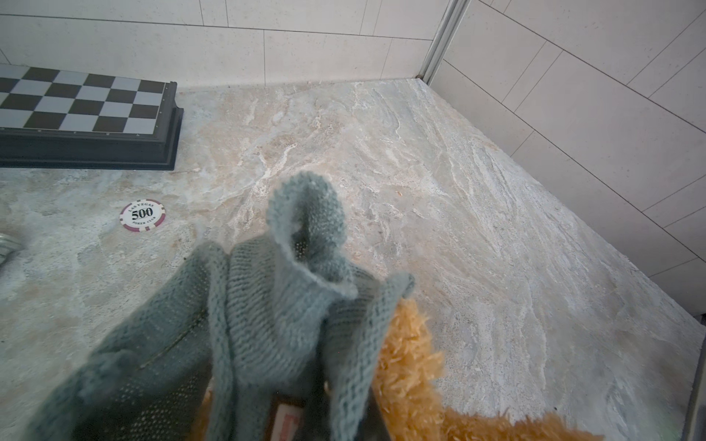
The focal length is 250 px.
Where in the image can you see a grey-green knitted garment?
(275,298)

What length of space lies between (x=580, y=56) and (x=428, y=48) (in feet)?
1.067

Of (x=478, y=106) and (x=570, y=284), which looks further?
(x=478, y=106)

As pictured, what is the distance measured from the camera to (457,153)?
1.641ft

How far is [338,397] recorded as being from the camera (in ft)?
0.211

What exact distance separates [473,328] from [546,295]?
14.8cm

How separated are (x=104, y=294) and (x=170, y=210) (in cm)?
9.8

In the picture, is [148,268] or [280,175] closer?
[148,268]

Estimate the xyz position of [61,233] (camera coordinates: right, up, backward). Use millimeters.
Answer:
(-270, 2, -238)

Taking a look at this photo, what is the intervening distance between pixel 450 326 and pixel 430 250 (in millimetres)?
96

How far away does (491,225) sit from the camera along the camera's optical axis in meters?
0.402

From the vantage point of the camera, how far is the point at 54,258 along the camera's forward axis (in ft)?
0.738

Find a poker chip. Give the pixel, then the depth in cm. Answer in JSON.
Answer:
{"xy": [142, 216], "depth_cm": 26.4}

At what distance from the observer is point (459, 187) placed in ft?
1.433

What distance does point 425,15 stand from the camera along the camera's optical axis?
58.1 centimetres

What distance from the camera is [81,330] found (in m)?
0.201

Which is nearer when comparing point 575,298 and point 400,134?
point 575,298

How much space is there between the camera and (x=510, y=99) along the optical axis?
1.867 ft

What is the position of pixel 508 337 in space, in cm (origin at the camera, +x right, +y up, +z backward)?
(20.2, -11.5, -29.4)
